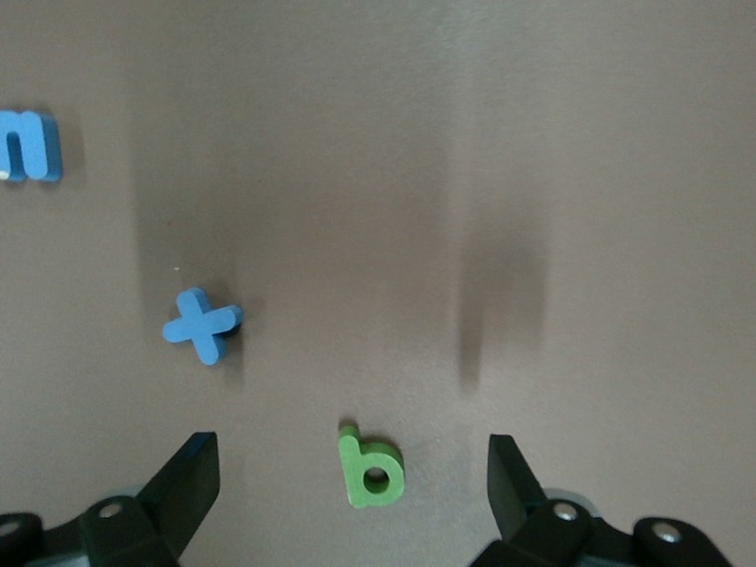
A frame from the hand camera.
Input: Swinging the camera to the right, is the small blue chunky x-shaped letter at <201, 324> lost from view earlier or later than the middle of the current shot?
A: later B: earlier
Output: B
Input: In a top-to-bottom list of what's in the photo, would the green letter at <360, 457> be placed after the small blue chunky x-shaped letter at <201, 324>?
A: no B: yes
Output: B
Input: If this image were mirrored top-to-bottom, would the green letter at <360, 457> then be to the left or right of the small blue chunky x-shaped letter at <201, 324>?
A: left B: right
Output: B
Input: If the items were listed from top to bottom as they appear in the image, would the small blue chunky x-shaped letter at <201, 324> come after the green letter at <360, 457>?
A: yes B: no
Output: B
